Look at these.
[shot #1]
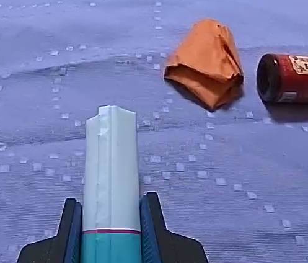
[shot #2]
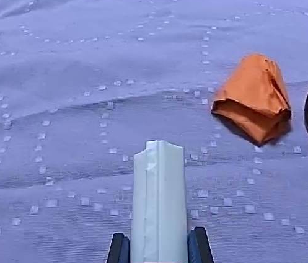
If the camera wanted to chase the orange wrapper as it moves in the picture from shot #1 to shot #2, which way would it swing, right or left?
right

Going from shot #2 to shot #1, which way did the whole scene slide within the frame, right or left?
left

